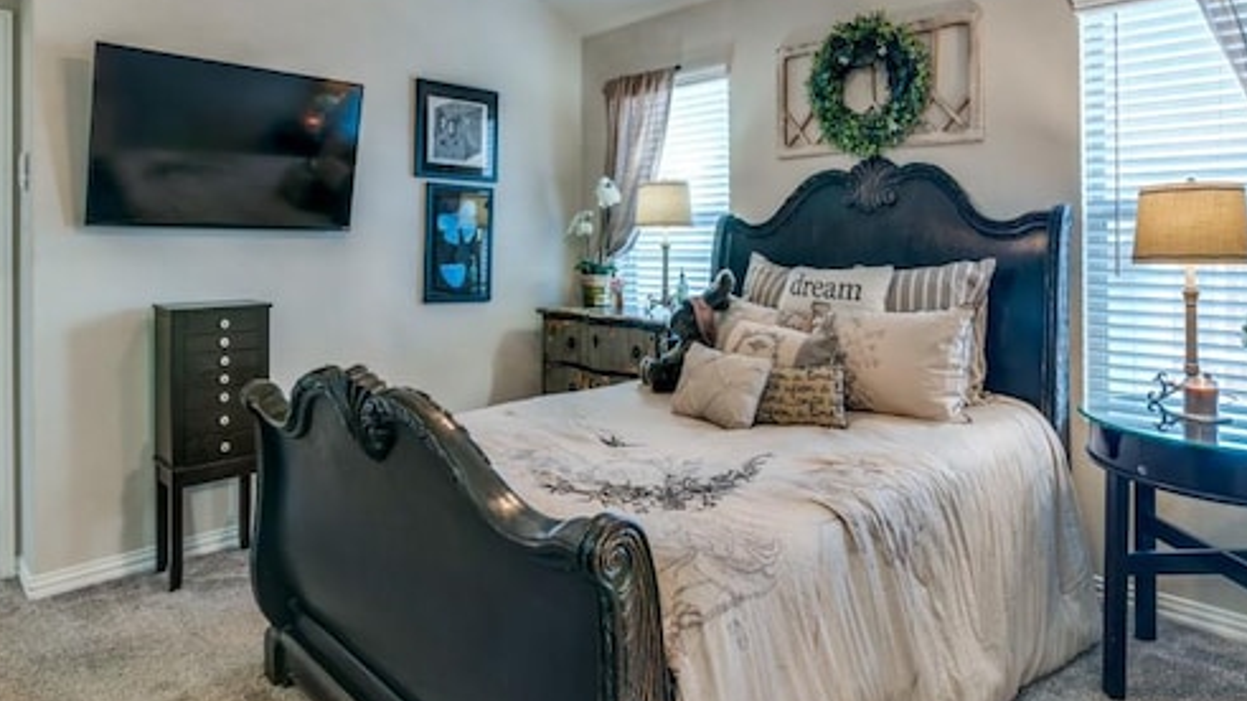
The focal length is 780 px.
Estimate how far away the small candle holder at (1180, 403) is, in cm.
240.2
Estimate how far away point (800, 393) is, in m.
2.688
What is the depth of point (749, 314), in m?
3.328
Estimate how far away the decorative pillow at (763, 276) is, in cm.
372.0
